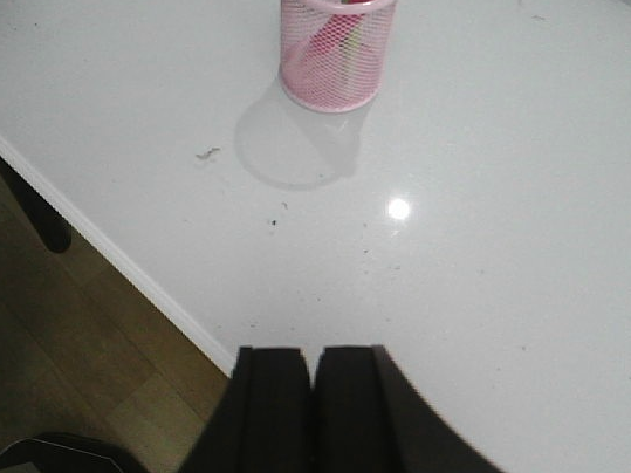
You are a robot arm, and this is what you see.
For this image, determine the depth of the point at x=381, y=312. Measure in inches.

14.2 in.

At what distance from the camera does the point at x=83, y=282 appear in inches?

46.3 in.

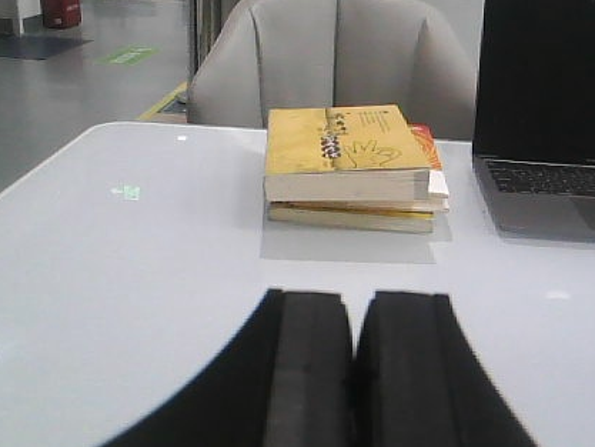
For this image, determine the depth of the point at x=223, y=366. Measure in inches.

3.7 in.

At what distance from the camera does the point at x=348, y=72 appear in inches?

45.8 in.

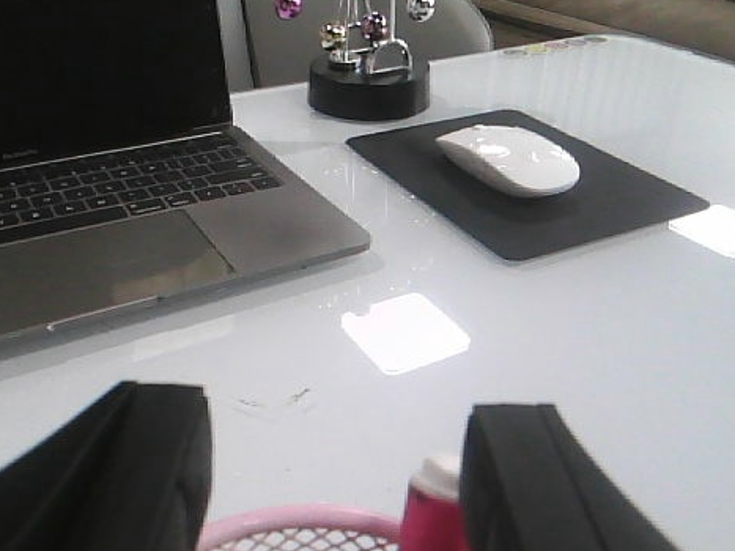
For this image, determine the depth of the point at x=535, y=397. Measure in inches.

13.5 in.

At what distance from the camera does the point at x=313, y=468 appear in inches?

11.9 in.

